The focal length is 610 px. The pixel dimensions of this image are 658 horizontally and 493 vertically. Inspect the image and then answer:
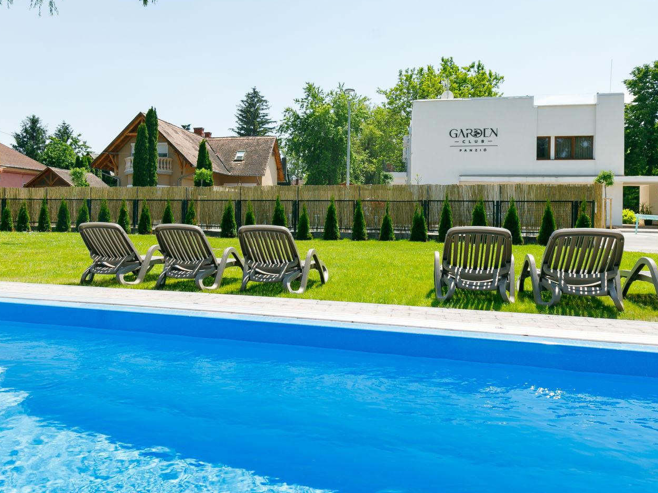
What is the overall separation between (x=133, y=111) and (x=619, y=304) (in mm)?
38440

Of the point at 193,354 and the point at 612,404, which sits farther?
the point at 193,354

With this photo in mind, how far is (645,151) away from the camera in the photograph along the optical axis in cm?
5565

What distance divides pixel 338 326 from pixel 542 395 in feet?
6.16

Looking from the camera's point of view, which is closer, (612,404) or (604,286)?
(612,404)

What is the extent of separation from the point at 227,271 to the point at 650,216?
24.6 meters

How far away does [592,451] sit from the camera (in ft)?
14.4

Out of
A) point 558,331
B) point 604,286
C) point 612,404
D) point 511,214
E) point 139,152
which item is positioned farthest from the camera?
point 139,152

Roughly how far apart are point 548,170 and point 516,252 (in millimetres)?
18742

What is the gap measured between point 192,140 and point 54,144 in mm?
23716

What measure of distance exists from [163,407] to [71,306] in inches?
107

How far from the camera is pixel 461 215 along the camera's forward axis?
21.6 metres

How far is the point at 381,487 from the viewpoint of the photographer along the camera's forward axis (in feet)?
12.6

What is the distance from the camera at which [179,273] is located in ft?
28.7

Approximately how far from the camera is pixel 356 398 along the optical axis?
515 cm

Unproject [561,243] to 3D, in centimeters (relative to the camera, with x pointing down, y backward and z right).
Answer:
(-5, -790, 280)

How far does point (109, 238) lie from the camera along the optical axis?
28.9ft

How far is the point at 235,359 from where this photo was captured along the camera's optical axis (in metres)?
6.01

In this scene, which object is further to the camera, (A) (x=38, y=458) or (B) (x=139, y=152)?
(B) (x=139, y=152)

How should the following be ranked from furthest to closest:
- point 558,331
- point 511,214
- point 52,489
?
point 511,214 > point 558,331 > point 52,489

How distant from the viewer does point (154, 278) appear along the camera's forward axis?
9.61 metres

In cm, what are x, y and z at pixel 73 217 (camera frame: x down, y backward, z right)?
(-119, -2416, -1064)

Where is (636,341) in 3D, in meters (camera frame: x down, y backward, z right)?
(0.81, -5.73, 2.63)
